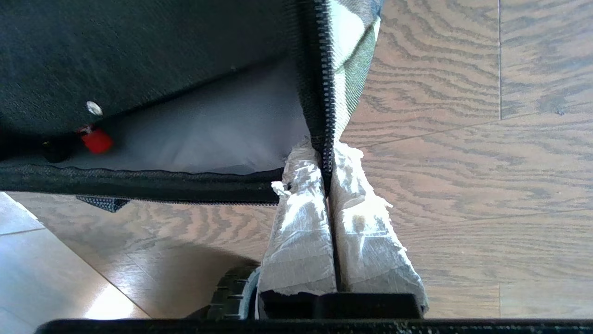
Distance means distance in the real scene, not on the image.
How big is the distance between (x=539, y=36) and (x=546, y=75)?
0.034 m

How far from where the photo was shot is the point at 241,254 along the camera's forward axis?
1.587ft

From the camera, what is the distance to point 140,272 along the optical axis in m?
0.600

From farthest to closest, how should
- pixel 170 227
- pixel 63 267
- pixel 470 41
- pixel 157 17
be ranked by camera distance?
pixel 63 267
pixel 170 227
pixel 470 41
pixel 157 17

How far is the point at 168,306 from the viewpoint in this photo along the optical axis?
0.682 meters

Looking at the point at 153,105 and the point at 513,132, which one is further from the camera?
the point at 513,132

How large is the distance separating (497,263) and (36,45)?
1.622ft

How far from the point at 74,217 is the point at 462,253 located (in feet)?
2.020

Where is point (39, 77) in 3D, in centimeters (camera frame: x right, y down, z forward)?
(-13.6, -4.9, 15.5)

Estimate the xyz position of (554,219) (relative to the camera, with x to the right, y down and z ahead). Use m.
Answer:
(0.282, 0.054, 0.327)

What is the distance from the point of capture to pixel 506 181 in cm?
31.1

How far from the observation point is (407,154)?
31.4 cm

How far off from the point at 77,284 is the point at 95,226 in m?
0.285

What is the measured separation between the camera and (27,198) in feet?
1.650

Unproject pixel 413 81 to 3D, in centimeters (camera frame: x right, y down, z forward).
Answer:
(10.3, -7.9, 26.9)

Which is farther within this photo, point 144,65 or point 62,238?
point 62,238

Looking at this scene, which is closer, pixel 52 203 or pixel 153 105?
pixel 153 105

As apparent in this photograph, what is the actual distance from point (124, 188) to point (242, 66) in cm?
9.5

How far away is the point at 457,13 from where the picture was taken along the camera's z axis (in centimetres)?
23.2

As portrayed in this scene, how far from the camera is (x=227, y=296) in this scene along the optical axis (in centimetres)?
42.0

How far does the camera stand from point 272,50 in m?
0.129

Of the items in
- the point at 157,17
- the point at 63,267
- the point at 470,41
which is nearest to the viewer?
the point at 157,17

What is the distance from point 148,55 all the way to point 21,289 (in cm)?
98.4
